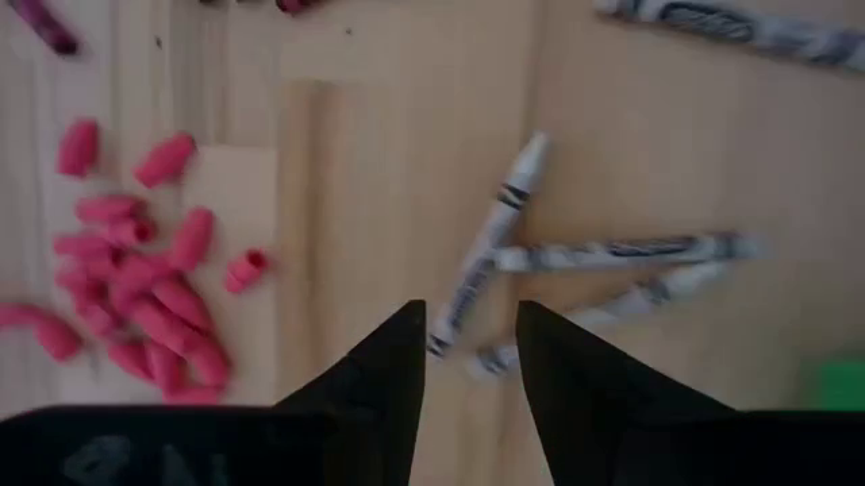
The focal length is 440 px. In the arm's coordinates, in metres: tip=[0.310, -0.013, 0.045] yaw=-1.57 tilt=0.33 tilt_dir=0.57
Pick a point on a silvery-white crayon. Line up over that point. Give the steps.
Silvery-white crayon: pixel (479, 265)
Spot straight below the gripper: (489, 289)
Gap right in the image ≈ -0.004 m
Gap up in the image ≈ 0.009 m
Image right, in the arm's axes = (cos(yaw), sin(yaw)) = (cos(-1.57), sin(-1.57)) = (0.001, -1.000)
Image up, in the arm's axes = (-sin(yaw), cos(yaw)) = (1.000, 0.001)
Move = gap right × image right + gap up × image up = -0.004 × (0.001, -1.000) + 0.009 × (1.000, 0.001) = (0.009, 0.004) m
New position = tip + move = (0.310, -0.013) + (0.009, 0.004) = (0.319, -0.009) m
Distance to move = √(0.009² + 0.004²) = 0.010 m
Already lined up (within 0.02 m)? 0.010 < 0.02, so yes
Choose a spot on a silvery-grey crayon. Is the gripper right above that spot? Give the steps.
Silvery-grey crayon: pixel (710, 247)
Spot straight below the gripper: (489, 289)
Gap right in the image ≈ 0.072 m
Gap up in the image ≈ 0.016 m
Image right, in the arm's axes = (cos(yaw), sin(yaw)) = (cos(-1.57), sin(-1.57)) = (0.001, -1.000)
Image up, in the arm's axes = (-sin(yaw), cos(yaw)) = (1.000, 0.001)
Move = gap right × image right + gap up × image up = 0.072 × (0.001, -1.000) + 0.016 × (1.000, 0.001) = (0.016, -0.072) m
New position = tip + move = (0.310, -0.013) + (0.016, -0.072) = (0.326, -0.085) m
Distance to move = √(0.016² + (-0.072)²) = 0.074 m
Lined up (within 0.02 m)? 0.074 ≥ 0.02, so no
